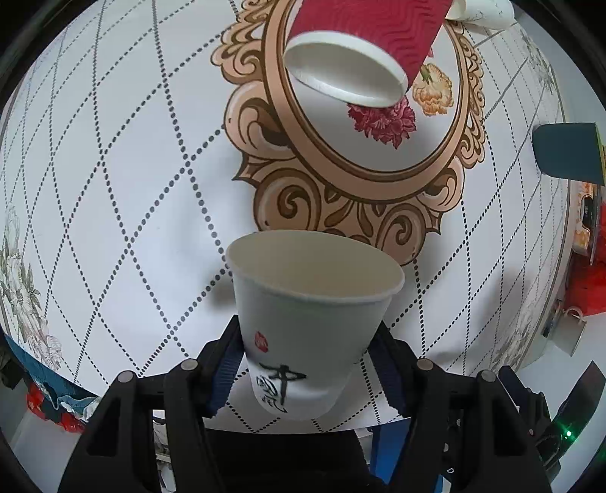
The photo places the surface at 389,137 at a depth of 127 millimeters.
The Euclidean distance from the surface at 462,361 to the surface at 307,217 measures 232 millimeters.
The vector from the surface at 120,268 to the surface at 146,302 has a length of 29 millimeters.
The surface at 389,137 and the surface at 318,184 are 58 millimeters apart.
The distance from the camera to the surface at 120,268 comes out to 118 millimeters.
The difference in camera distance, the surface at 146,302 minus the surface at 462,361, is -68 millimeters.
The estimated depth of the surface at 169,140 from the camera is 106 millimeters.
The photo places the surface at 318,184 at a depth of 128 millimeters.
